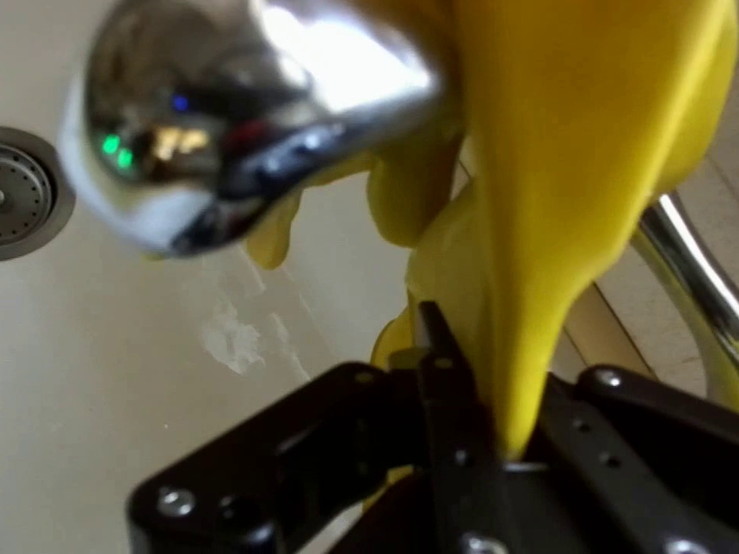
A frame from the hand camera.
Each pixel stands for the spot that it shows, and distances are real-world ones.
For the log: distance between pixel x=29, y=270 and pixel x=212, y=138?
around 40.1 cm
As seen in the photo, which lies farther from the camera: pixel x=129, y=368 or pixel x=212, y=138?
pixel x=129, y=368
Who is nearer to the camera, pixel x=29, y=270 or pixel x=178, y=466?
pixel x=178, y=466
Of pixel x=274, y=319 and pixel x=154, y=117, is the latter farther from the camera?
no
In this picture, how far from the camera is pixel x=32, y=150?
around 42.5 cm
